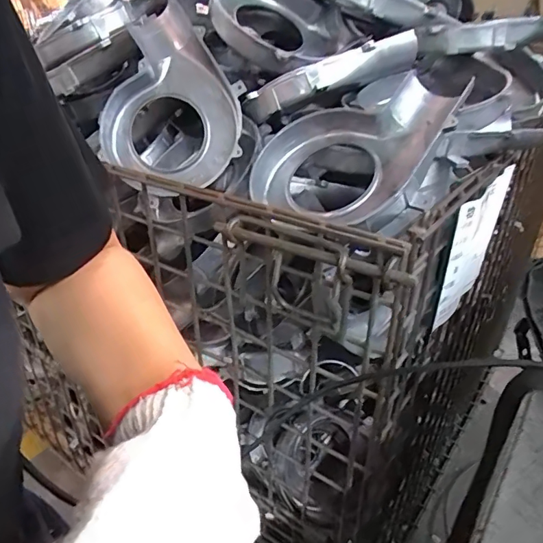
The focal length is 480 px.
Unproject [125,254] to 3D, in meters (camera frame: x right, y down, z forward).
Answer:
(-0.102, -0.012, 0.331)

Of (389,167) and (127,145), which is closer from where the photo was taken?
(389,167)

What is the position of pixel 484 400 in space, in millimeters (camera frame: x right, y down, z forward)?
(657, 399, 1467)

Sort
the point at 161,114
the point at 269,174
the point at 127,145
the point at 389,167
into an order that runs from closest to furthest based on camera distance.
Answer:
the point at 389,167 < the point at 269,174 < the point at 127,145 < the point at 161,114

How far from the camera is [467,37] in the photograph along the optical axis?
21.09 inches

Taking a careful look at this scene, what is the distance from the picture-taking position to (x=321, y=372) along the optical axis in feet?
1.50

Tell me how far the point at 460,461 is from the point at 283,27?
1159 millimetres

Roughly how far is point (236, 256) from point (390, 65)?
28.9cm

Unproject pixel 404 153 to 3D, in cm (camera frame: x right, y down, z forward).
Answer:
(12.0, -10.6, 42.6)

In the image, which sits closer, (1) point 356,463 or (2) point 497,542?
(2) point 497,542

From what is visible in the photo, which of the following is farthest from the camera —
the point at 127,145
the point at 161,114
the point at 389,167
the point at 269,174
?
the point at 161,114

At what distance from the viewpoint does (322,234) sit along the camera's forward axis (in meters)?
0.38

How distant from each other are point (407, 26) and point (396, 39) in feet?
0.12

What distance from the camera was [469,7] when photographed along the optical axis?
679 mm

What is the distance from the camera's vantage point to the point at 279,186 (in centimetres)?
47.4

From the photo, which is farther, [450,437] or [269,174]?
[450,437]

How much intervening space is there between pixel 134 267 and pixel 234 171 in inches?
9.18

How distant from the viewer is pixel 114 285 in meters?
0.31

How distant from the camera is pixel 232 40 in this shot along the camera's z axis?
49.0cm

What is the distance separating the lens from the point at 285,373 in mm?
526

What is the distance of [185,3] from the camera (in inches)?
20.26

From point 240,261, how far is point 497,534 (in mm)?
290

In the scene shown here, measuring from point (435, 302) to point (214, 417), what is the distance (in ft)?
1.13
